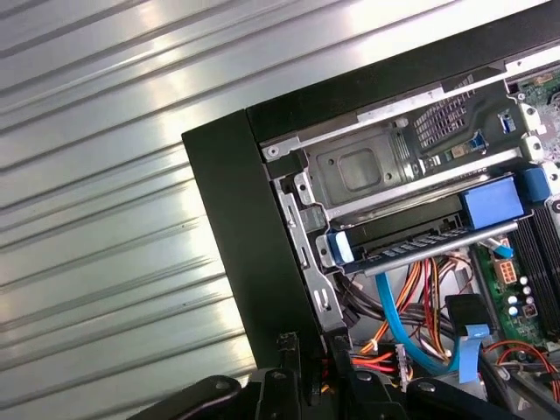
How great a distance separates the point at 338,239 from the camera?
0.178 m

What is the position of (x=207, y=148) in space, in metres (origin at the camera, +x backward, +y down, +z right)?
(-0.173, -0.033, -0.036)

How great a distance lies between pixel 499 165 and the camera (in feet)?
0.615

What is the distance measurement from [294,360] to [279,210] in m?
0.074

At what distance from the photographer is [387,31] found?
0.337m

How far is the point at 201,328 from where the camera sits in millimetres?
349

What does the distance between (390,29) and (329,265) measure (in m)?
0.272

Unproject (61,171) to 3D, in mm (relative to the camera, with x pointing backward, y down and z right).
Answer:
(-357, -44, -227)

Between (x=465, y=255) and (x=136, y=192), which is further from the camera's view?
(x=136, y=192)

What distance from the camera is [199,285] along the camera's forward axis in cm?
35.0

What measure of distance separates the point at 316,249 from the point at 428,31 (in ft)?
0.907

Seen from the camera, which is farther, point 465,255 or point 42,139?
point 42,139

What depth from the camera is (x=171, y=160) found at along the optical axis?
13.86 inches

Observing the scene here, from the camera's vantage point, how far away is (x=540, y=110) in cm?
31.1

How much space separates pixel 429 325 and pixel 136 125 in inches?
12.99

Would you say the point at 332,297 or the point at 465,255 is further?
the point at 465,255

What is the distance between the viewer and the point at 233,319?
0.347 metres

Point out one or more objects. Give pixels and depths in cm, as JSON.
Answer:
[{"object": "disk", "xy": [411, 239], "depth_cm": 18.7}, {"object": "case", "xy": [228, 227], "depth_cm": 17.3}]
